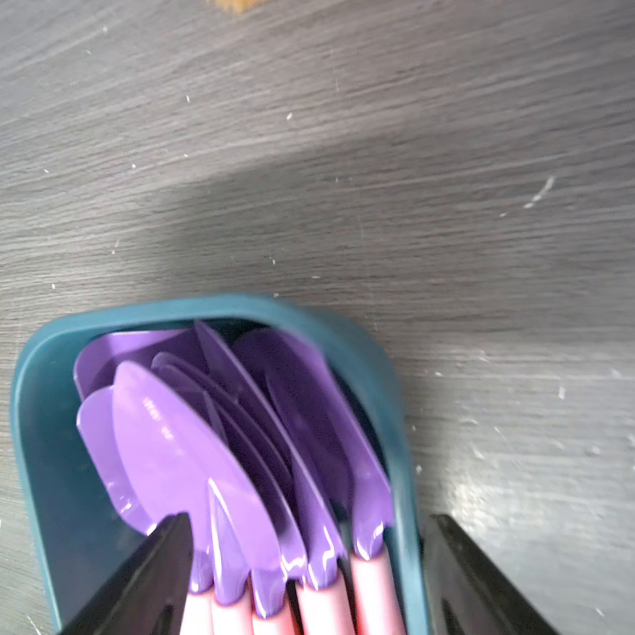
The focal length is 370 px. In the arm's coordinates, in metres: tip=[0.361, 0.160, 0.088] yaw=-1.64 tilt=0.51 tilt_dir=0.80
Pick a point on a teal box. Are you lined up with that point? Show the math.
Teal box: at (46, 446)
Where the gripper would land: (382, 420)
Error right in the picture ~ -0.121 m
Error up in the picture ~ -0.004 m
Picture right, in the arm's axes = (cos(yaw), sin(yaw)) = (cos(-1.64), sin(-1.64)) = (-0.069, -0.998)
Picture up, in the arm's axes = (-sin(yaw), cos(yaw)) = (0.998, -0.069)
Move = error right * picture right + error up * picture up = -0.121 * (-0.069, -0.998) + (-0.004) * (0.998, -0.069) = (0.004, 0.121) m
Target = tip + move = (0.361, 0.160) + (0.004, 0.121) = (0.365, 0.281) m
Length of the move = sqrt(0.004**2 + 0.121**2) = 0.121 m
Lined up (within 0.02 m)? 0.121 >= 0.02, so no
